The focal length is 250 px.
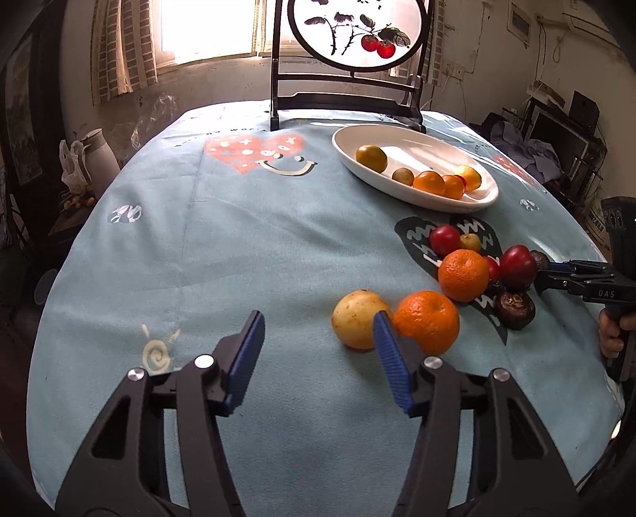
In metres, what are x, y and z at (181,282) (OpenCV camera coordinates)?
(-0.108, 0.024, 0.170)

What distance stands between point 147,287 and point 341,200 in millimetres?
210

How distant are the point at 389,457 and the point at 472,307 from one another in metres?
0.138

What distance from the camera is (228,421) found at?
0.356 feet

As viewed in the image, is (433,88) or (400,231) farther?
(433,88)

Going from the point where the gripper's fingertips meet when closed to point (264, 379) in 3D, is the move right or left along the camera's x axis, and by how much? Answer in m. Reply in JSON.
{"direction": "left", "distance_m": 0.032}

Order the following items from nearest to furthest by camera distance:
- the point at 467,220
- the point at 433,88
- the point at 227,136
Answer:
the point at 467,220, the point at 227,136, the point at 433,88

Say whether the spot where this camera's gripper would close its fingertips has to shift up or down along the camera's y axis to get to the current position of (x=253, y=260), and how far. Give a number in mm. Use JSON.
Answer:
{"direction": "up", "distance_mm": 28}

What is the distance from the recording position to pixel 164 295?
0.159 m

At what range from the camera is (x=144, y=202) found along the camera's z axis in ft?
0.726

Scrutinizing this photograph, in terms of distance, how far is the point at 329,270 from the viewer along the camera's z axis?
19.3 cm

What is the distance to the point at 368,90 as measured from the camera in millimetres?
998

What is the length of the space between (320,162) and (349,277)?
0.655 ft

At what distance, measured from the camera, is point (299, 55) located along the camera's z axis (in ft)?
2.689

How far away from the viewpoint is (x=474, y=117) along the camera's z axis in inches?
43.66

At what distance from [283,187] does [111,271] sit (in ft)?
0.667

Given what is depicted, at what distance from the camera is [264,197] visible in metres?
0.250

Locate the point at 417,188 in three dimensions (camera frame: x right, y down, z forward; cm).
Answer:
(11.2, -7.2, 25.2)

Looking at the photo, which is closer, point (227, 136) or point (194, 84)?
point (227, 136)

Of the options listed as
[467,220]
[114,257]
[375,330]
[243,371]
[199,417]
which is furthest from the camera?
[467,220]

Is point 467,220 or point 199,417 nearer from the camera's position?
point 199,417

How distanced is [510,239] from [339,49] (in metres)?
0.491

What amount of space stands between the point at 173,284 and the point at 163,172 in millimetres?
185

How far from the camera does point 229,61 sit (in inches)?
30.47

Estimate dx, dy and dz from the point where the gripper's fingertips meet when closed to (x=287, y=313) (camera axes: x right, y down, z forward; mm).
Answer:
(-21, 7, 33)

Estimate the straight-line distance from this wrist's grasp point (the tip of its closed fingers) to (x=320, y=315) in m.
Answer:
0.036

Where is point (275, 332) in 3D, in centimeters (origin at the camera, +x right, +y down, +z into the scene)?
(-2.8, 5.3, 15.4)
